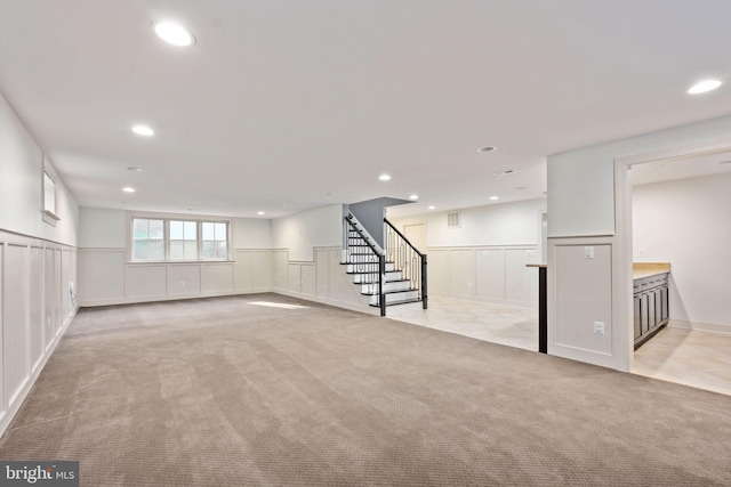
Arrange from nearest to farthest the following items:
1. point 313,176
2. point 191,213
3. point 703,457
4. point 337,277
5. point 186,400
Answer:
point 703,457 → point 186,400 → point 313,176 → point 337,277 → point 191,213

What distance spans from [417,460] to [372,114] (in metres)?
2.44

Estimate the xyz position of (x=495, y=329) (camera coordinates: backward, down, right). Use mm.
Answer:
(-5223, 1349, 2042)

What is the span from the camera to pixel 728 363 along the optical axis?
3.54 metres

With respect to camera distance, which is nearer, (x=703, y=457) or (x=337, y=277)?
(x=703, y=457)

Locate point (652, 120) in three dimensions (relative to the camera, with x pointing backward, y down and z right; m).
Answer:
(-2.83, -1.05, 2.45)

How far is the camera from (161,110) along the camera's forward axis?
256 centimetres

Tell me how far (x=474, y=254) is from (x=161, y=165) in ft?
21.9

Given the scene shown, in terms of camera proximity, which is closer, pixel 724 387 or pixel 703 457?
pixel 703 457

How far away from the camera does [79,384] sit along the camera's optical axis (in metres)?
3.10

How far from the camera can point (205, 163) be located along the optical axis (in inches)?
162

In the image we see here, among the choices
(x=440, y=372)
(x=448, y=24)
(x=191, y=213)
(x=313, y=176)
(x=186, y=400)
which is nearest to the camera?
(x=448, y=24)

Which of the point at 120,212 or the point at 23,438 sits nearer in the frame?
the point at 23,438

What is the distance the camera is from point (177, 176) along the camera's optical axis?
186 inches

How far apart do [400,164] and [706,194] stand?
184 inches

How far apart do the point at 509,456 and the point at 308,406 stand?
147 centimetres

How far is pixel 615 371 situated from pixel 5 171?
5446 mm

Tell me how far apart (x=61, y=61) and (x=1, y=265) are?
1.45 m

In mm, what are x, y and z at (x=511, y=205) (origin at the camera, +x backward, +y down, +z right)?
(-7410, -842, 3254)

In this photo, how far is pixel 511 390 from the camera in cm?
290

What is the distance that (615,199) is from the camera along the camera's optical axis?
3.38 meters

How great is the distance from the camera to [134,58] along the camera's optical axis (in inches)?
73.5

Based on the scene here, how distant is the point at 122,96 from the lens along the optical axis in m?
2.32
